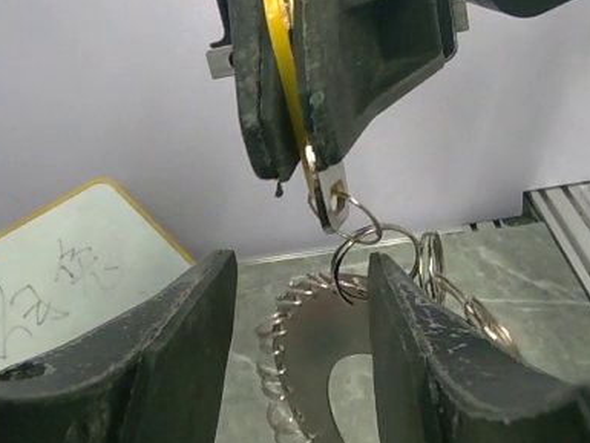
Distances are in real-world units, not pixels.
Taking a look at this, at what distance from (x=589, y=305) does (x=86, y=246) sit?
526 millimetres

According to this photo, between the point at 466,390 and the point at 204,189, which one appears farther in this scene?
the point at 204,189

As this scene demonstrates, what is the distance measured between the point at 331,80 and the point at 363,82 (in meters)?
0.026

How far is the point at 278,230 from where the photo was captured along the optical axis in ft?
2.628

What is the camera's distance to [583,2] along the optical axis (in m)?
0.630

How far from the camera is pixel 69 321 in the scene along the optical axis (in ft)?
1.998

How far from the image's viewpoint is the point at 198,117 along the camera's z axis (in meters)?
0.715

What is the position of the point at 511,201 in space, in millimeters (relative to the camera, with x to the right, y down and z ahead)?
(284, -26, 772)

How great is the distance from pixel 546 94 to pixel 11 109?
63.3 centimetres

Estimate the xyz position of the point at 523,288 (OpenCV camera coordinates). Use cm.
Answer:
(24.2, 7.1, 62.7)

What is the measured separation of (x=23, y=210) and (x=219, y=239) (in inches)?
10.06

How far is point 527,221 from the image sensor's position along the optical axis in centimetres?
73.6

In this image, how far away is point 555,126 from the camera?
712 millimetres

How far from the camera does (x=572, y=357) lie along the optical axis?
542mm

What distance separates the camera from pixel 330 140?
0.099 m

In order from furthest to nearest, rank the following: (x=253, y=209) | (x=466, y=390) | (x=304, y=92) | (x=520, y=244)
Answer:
(x=253, y=209), (x=520, y=244), (x=304, y=92), (x=466, y=390)

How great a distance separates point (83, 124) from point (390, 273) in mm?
662

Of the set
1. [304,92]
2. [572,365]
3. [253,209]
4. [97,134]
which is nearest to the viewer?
[304,92]

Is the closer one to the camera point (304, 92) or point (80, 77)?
point (304, 92)

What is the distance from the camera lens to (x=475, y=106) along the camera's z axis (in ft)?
2.296

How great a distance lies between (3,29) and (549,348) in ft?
2.162

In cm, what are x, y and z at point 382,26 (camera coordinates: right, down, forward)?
(2.3, -5.1, 15.4)

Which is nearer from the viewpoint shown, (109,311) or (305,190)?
(109,311)
